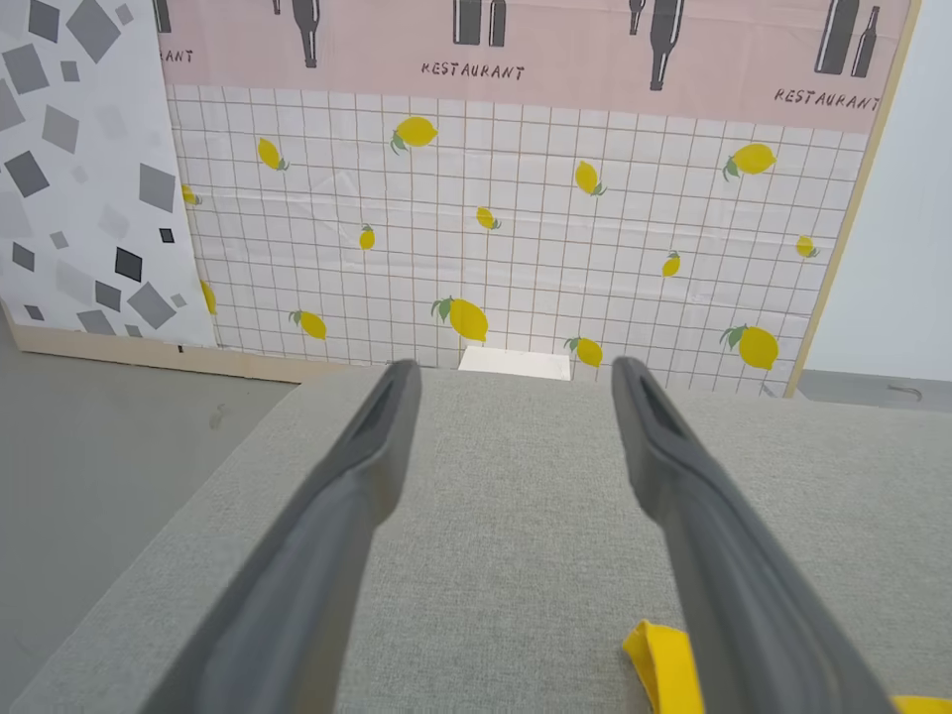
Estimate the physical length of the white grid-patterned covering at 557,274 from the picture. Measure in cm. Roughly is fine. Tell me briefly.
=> About 121 cm, I think.
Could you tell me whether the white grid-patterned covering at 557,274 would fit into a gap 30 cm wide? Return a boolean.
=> false
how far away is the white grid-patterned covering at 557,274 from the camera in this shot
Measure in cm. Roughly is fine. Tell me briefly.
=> Maybe 93 cm.
